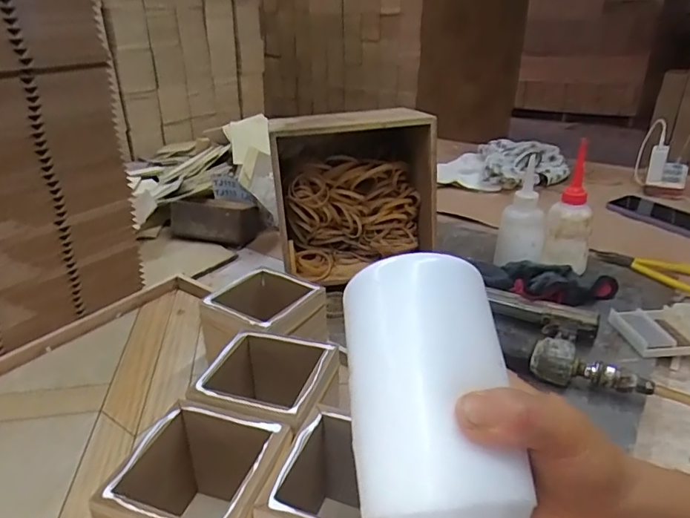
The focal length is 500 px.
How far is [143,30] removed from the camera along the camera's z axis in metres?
1.11

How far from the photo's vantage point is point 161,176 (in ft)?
3.24

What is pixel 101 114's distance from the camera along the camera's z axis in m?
0.52

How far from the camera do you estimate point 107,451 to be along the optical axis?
0.42 meters

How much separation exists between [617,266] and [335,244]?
0.40 meters

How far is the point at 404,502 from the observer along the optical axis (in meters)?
0.18

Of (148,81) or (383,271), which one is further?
(148,81)

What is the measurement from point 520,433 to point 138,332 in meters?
0.48

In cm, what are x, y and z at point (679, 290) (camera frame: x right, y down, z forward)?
(42.7, 4.0, 63.3)

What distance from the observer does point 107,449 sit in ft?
1.39

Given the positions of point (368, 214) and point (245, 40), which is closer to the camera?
point (368, 214)

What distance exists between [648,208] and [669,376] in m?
0.53

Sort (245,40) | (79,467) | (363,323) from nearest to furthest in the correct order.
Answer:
(363,323) → (79,467) → (245,40)

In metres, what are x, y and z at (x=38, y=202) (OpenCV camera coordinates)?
(-0.312, -0.057, 0.504)

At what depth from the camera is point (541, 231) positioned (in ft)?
2.08

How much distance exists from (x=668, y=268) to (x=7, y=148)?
0.81 metres

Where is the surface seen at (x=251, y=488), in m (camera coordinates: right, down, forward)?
(-0.055, 0.134, 0.289)

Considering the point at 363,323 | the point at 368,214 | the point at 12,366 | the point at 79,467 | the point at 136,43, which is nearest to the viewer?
the point at 363,323

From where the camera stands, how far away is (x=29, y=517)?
36.8 cm

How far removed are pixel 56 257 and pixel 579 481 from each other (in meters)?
0.53

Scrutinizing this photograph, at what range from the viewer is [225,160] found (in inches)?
36.30

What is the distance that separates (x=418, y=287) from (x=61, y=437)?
15.06 inches

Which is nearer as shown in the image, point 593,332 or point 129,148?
point 593,332
